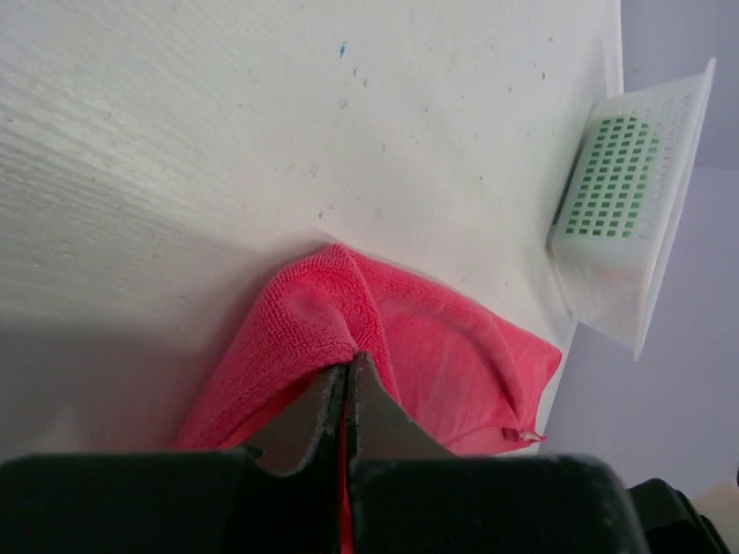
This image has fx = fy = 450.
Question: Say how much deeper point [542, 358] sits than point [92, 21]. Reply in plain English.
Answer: 16.9 inches.

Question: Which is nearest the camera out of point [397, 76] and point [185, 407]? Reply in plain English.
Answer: Point [185, 407] is closer.

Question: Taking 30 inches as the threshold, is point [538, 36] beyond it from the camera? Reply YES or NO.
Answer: NO

